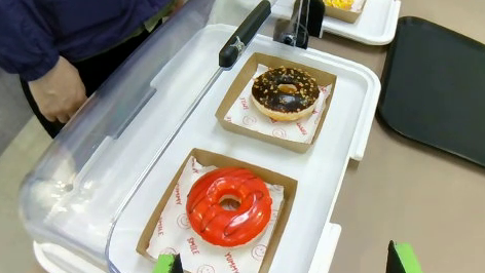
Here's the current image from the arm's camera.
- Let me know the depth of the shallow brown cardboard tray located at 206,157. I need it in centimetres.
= 43.2
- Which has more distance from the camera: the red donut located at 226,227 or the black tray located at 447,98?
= black tray
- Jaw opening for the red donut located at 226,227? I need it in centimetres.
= 8.8
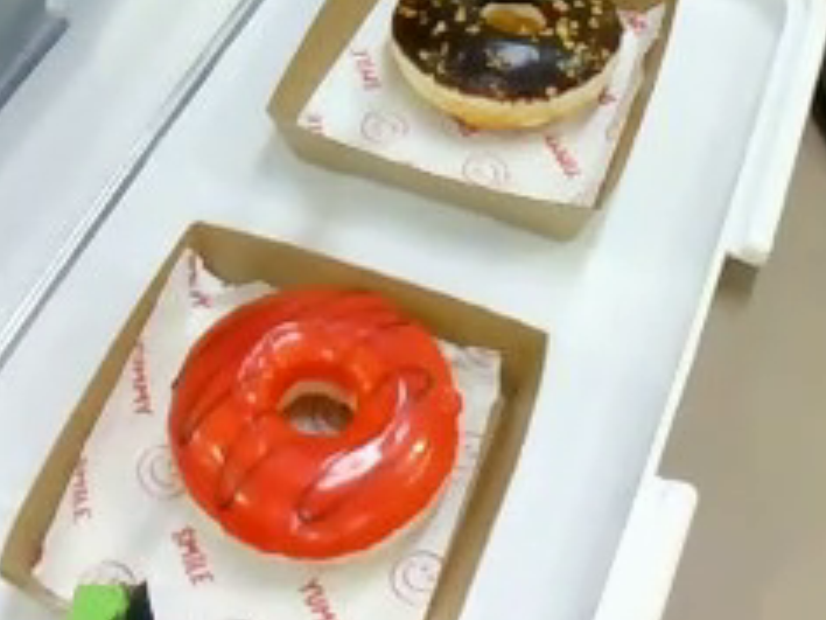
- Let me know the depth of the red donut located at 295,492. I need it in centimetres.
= 36.8
